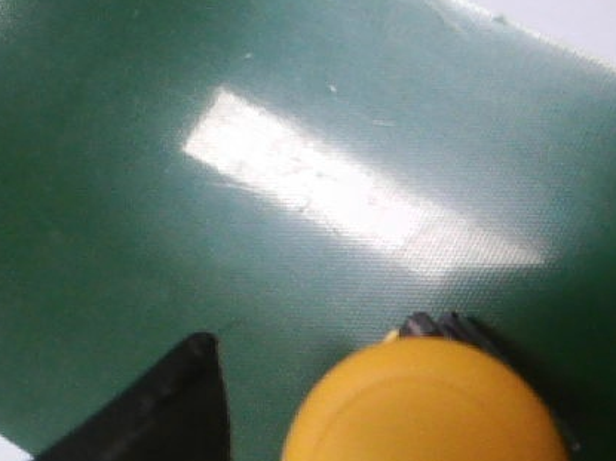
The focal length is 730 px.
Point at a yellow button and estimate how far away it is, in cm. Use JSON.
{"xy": [425, 451], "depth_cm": 10.4}
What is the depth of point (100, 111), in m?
0.19
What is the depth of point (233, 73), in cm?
18.7
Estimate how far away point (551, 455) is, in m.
0.10
